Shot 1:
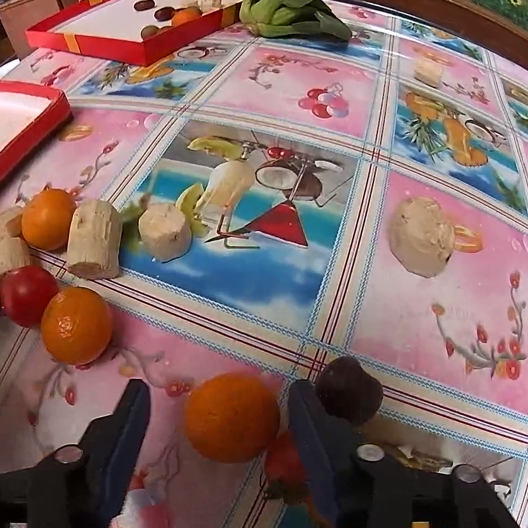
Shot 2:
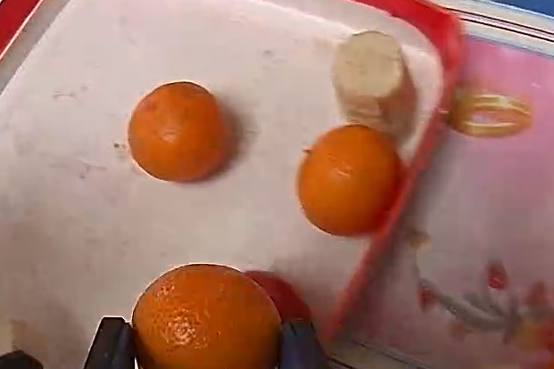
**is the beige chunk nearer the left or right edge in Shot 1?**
left

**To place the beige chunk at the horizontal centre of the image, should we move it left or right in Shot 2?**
left

